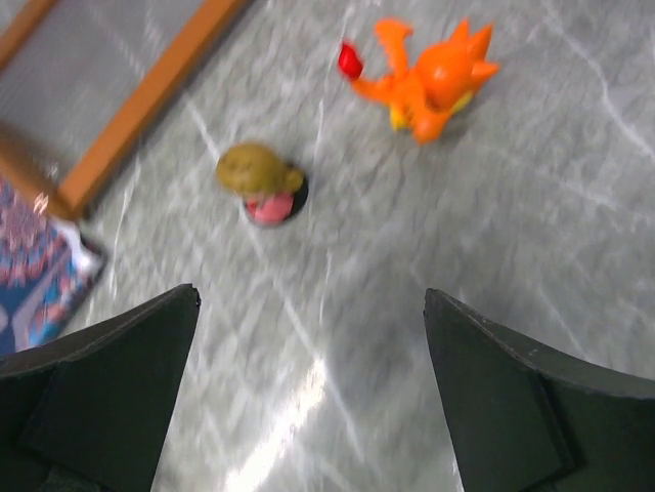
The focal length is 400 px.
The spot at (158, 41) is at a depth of 32.6cm.
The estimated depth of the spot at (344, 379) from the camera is 23.0cm.
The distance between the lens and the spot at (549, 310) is 21.1cm.
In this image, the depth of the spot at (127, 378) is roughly 9.7cm.
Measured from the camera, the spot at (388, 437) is 21.8cm away.
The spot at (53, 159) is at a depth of 32.6cm.
